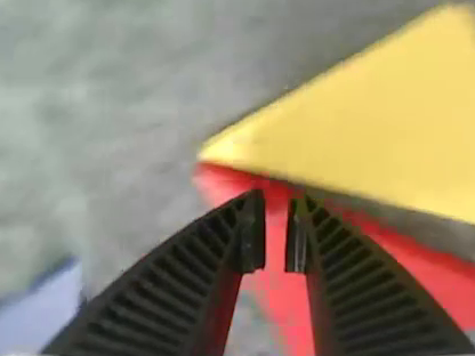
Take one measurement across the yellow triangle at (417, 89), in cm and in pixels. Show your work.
True span ≈ 5.0 cm
Opposite edges: (391, 203), (437, 8)
Apparent span = √((437 − 391)² + (203 − 8)²) = 200 px
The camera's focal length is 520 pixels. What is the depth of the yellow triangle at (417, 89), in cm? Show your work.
Distance = focal length × true span / apparent span = 520 × 5.0 / 200 = 13.0 cm
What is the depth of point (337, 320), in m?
0.088
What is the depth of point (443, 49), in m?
0.119
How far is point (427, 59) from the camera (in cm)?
12.0
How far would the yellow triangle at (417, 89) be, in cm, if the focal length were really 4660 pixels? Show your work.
Distance = focal length × true span / apparent span = 4660 × 5.0 / 200 = 116.5 cm
